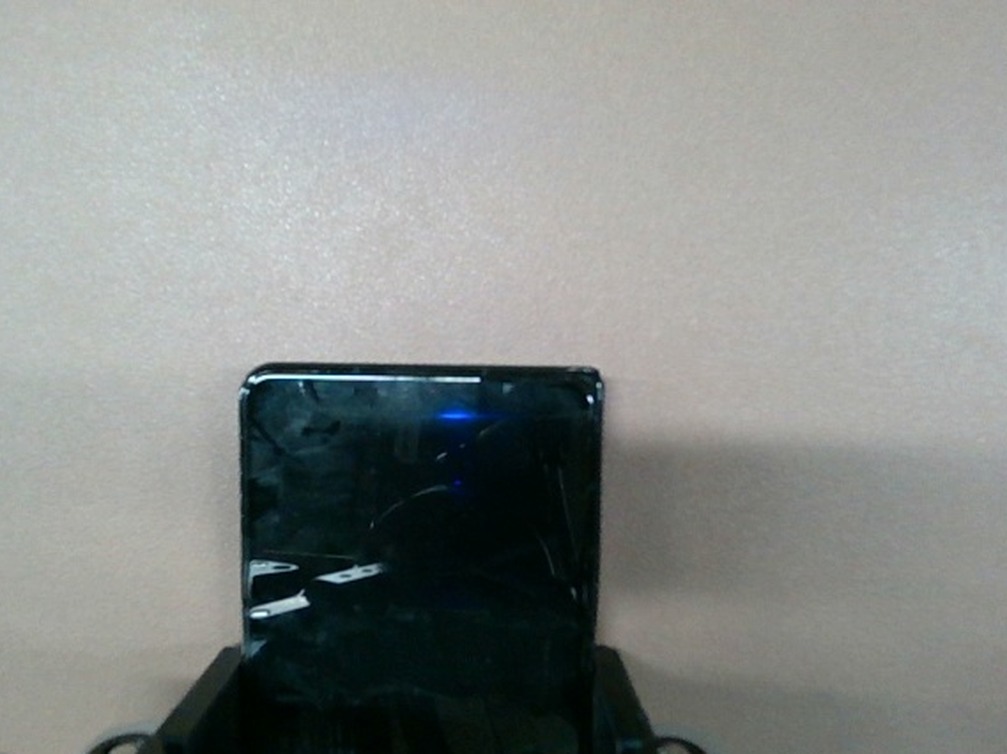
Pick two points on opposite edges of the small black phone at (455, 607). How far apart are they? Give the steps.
True span ≈ 7.3 cm
Edge pixels: (243, 607), (595, 607)
Span in the image = 595 - 243 = 352 px
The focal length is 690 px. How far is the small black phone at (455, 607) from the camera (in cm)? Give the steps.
Distance = focal length * true span / span in the image = 690 * 7.3 / 352 = 14.3 cm
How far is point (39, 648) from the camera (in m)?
0.15
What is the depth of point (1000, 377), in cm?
14.1
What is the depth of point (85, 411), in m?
0.15
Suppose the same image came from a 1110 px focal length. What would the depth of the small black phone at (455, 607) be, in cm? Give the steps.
Distance = focal length * true span / span in the image = 1110 * 7.3 / 352 = 23.0 cm
